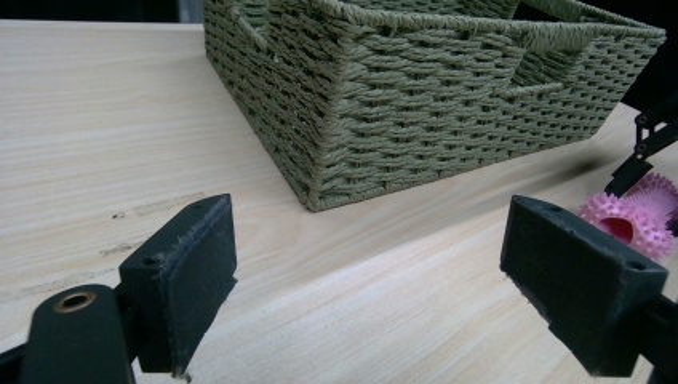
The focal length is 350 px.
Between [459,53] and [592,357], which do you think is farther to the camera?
[459,53]

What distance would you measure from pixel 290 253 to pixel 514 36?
0.201 meters

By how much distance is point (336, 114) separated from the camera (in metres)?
0.191

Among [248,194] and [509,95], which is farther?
[509,95]

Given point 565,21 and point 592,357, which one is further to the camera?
point 565,21

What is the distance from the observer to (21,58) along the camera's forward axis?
0.998 ft

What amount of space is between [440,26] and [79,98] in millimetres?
279

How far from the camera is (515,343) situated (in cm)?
18.5

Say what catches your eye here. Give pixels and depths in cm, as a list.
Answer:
- toy (632, 220): 23.9 cm
- basket (414, 103): 21.6 cm

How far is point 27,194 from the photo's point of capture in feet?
0.653

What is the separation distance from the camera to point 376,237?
225 mm

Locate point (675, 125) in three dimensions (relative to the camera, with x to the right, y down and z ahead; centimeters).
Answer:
(24.9, -4.8, 25.3)

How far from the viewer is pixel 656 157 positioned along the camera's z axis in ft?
1.312

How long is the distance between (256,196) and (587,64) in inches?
11.82

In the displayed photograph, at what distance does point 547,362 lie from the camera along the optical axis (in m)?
0.180

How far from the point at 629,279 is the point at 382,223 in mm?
174

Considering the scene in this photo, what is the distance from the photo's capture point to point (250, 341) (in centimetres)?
16.1

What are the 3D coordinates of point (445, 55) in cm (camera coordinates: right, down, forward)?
(6.4, -8.1, 20.5)
